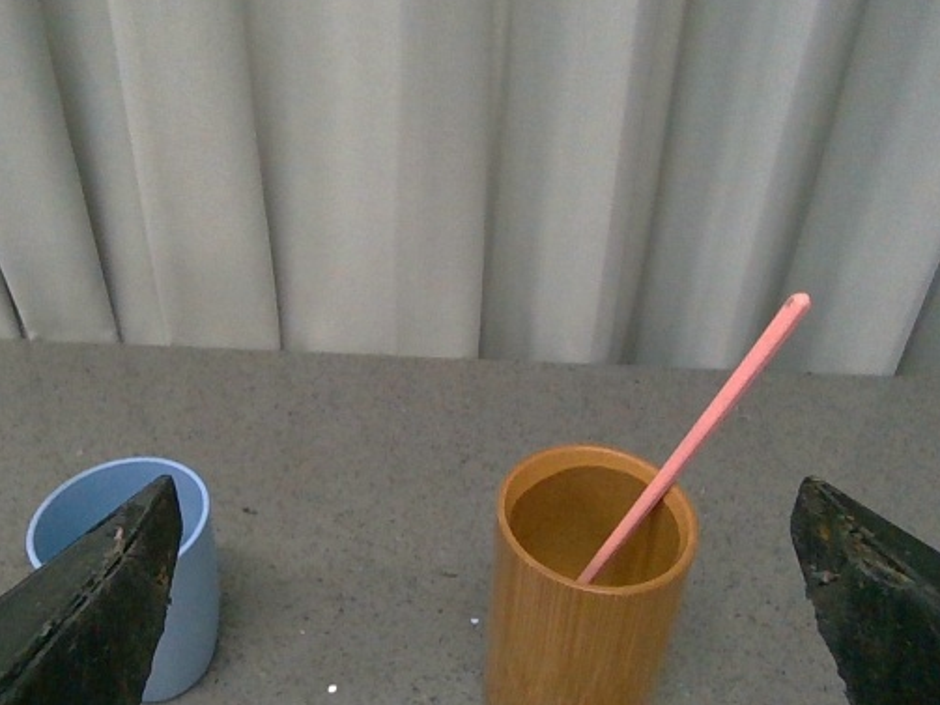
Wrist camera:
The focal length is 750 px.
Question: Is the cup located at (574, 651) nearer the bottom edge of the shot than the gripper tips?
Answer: yes

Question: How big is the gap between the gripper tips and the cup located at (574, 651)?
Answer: 23.1 cm

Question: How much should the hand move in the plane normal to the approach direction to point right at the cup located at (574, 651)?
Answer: 5.7 cm right, 19.1 cm down

